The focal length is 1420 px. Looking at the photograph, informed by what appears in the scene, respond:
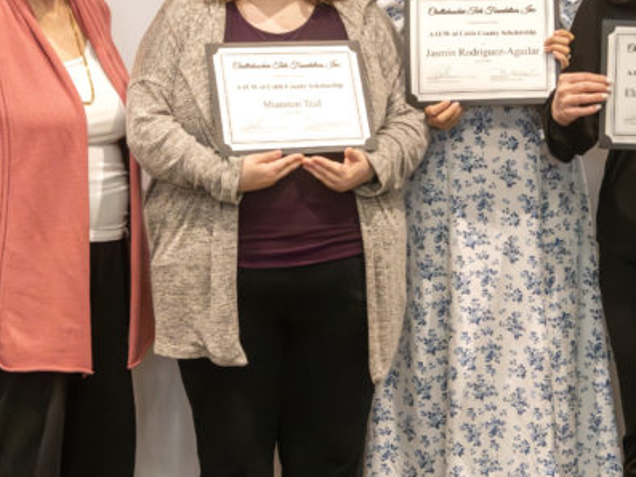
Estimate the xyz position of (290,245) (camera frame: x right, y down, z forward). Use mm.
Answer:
(-54, 14, 2892)

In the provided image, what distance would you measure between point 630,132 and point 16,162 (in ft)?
4.06

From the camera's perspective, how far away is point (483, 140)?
305 centimetres

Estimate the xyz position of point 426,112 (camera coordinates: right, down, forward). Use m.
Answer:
(0.23, -0.27, 2.99)

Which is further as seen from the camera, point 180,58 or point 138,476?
point 138,476

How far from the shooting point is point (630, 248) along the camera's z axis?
294 centimetres

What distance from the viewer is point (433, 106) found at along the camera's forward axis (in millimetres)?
2978

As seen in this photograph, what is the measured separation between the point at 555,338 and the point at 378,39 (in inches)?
29.7

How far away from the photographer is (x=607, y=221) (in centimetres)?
300

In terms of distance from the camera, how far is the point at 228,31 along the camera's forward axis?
9.66 ft

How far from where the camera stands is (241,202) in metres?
2.90

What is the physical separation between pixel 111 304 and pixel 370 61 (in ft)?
2.47

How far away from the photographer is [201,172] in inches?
111

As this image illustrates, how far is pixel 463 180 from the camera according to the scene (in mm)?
3049

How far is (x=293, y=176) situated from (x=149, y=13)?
74 centimetres

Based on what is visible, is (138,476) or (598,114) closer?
(598,114)

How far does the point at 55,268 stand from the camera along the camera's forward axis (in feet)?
9.66

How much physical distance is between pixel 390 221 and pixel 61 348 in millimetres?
714

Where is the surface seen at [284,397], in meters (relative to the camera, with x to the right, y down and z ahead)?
(-0.07, 0.34, 3.05)

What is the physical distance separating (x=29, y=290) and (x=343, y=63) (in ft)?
2.57

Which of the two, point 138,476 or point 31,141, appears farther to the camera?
point 138,476
